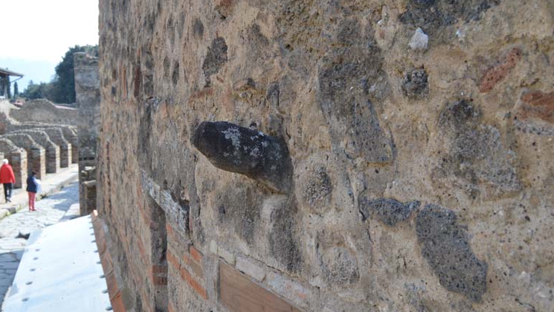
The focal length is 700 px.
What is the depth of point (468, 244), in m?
1.179
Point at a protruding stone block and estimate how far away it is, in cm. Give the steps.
Pixel: (245, 153)
Opposite edges: (195, 130), (291, 174)
Size in the image = √((291 - 195)² + (174 - 130)²) = 106 px
Physical size ≈ 22.5 cm
Distance = focal length × physical size / size in the image = 700 × 22.5 / 106 = 148.6 cm
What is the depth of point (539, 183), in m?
1.108
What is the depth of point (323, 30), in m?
1.392
